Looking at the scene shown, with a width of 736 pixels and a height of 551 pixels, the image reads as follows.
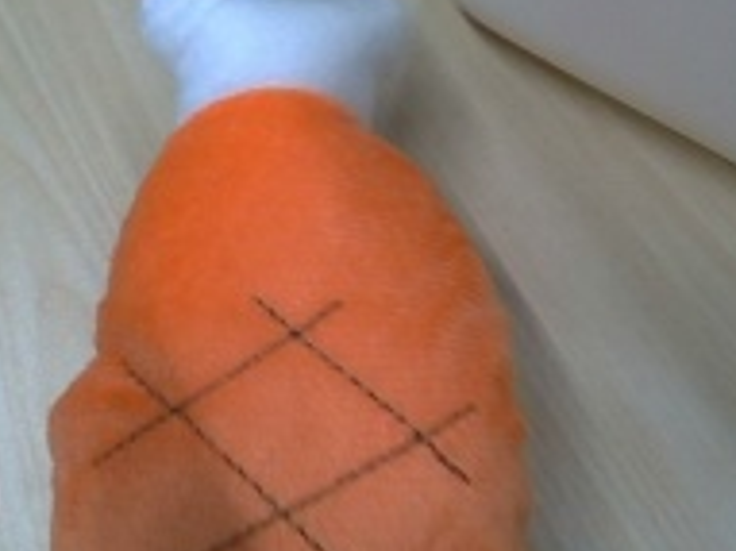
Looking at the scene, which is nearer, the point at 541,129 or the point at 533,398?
the point at 533,398

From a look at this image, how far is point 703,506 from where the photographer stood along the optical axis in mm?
158

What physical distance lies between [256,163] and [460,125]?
74 millimetres

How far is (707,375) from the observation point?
6.61 inches

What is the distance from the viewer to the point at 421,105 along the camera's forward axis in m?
0.20

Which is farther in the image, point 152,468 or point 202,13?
point 202,13

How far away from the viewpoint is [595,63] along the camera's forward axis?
0.18 meters

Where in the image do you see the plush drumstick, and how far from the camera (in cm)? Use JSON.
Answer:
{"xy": [294, 406], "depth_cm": 11.7}

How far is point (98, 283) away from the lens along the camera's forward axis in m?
0.18

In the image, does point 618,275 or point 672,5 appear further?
point 618,275

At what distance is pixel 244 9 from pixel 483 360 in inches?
3.27

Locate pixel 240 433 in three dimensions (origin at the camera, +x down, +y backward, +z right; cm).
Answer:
(2.2, -11.6, -1.8)

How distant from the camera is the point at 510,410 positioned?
0.426ft

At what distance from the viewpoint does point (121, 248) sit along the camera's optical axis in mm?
138

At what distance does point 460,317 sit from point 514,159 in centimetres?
7.1

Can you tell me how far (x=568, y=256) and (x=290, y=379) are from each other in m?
0.08

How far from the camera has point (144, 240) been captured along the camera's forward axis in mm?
133

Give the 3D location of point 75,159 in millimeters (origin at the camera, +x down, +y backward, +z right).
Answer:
(-28, -197, -70)
